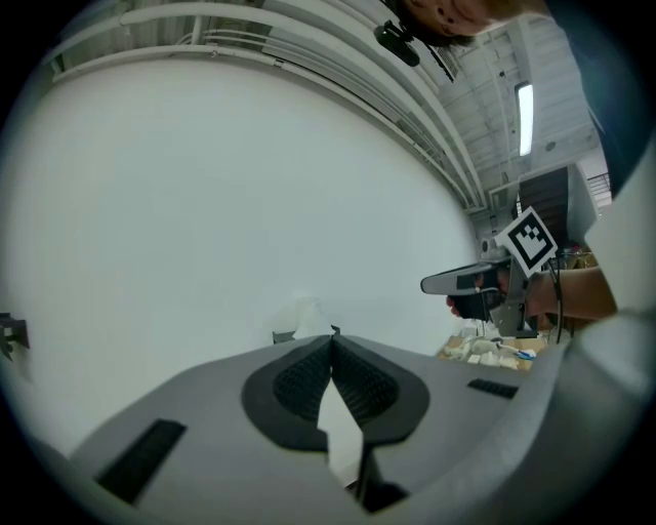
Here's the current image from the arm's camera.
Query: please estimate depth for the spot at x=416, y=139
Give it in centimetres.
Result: 119.7
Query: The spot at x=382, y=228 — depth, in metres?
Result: 0.716
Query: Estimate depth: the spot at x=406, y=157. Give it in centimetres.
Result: 112.7
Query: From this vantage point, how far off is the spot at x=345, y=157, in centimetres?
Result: 68.4
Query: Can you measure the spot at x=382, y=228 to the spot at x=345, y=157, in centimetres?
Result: 40.1
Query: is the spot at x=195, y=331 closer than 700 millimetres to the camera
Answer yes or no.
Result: yes
